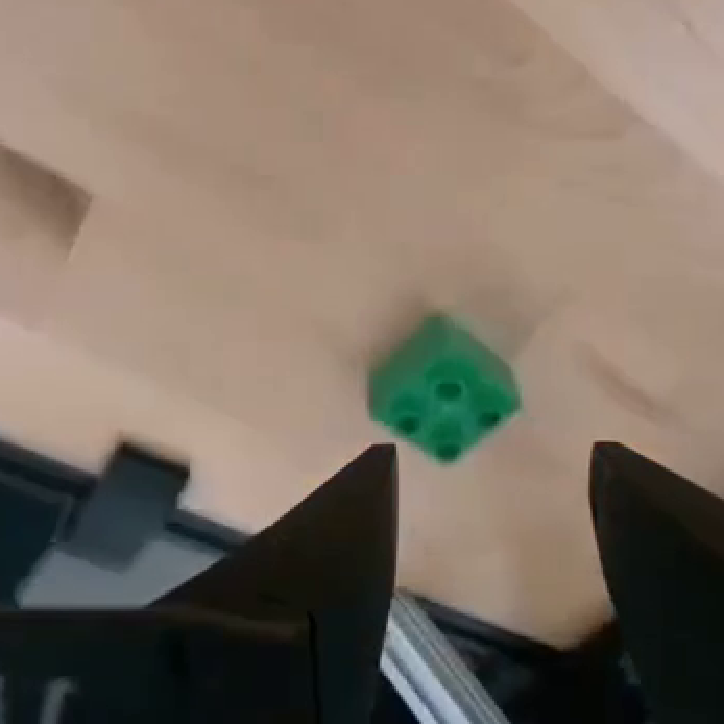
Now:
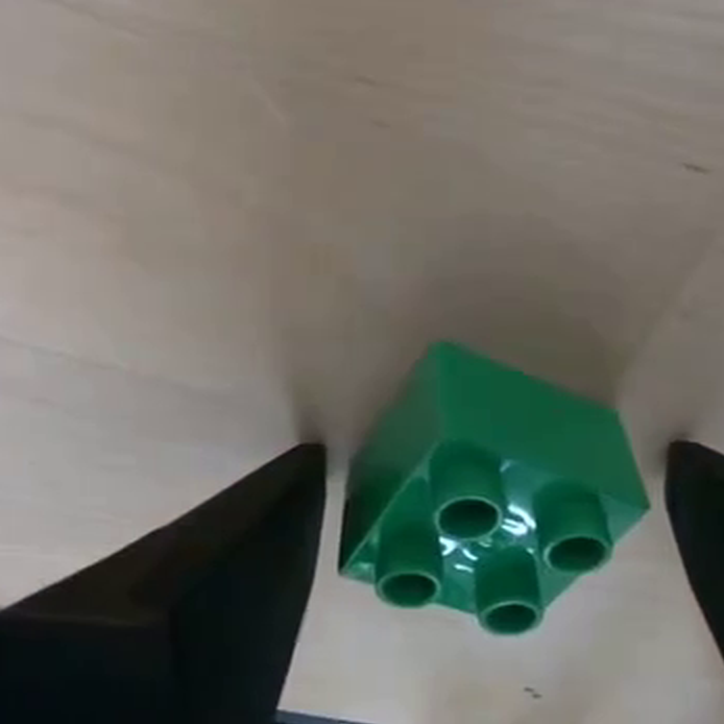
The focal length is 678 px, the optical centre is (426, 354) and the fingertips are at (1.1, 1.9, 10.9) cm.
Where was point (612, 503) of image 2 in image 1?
[508, 400]
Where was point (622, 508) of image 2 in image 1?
[511, 404]
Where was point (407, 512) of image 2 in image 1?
[408, 391]
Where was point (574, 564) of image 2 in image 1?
[485, 423]
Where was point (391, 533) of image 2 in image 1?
[398, 400]
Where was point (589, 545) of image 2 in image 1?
[494, 416]
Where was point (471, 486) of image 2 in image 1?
[454, 376]
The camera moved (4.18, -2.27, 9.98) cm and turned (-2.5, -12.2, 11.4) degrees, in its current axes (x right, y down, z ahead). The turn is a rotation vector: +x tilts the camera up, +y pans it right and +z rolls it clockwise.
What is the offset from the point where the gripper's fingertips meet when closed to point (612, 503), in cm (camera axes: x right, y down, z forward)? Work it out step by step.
In image 1: (508, 400)
Lens distortion: small
With the camera's turn undone = (508, 400) rotated by (2.5, 12.2, -11.4) degrees = (665, 339)
Disparity in y = 339 - 503 = -164 px
Pixels from centre = 339 - 354 = -15 px
Depth = (focal length * move down - pixels from centre * move ahead) / disparity = (678 * (-2.27) - (-15) * 9.98) / (-164) = (-1539.06 - (-149.7)) / (-164) = -1389.36 / (-164) = 8.5 cm
Right of the camera = (x - centre x) * depth / focal length = (612 - 426) * 8.5 / 678 = 2.3 cm
Down from the camera = (y - centre y) * depth / focal length = (503 - 354) * 8.5 / 678 = 1.9 cm
From the fingertips = (right, down, depth) - fingertips = (2.3, 1.9, 8.5) - (1.1, 1.9, 10.9) = (1.2, 0.0, -2.4) cm
Between the fingers? yes
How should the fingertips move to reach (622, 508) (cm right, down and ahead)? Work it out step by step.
In image 1: (511, 404)
Lens distortion: small
With the camera's turn undone = (511, 404) rotated by (2.5, 12.2, -11.4) degrees = (669, 343)
Disparity in y = 343 - 508 = -165 px
Pixels from centre = 343 - 354 = -11 px
Depth = (focal length * move down - pixels from centre * move ahead) / disparity = (678 * (-2.27) - (-11) * 9.98) / (-165) = (-1539.06 - (-109.78)) / (-165) = -1429.28 / (-165) = 8.7 cm
Right of the camera = (x - centre x) * depth / focal length = (622 - 426) * 8.7 / 678 = 2.5 cm
Down from the camera = (y - centre y) * depth / focal length = (508 - 354) * 8.7 / 678 = 2.0 cm
From the fingertips = (right, down, depth) - fingertips = (2.5, 2.0, 8.7) - (1.1, 1.9, 10.9) = (1.4, 0.1, -2.2) cm
Between the fingers? yes
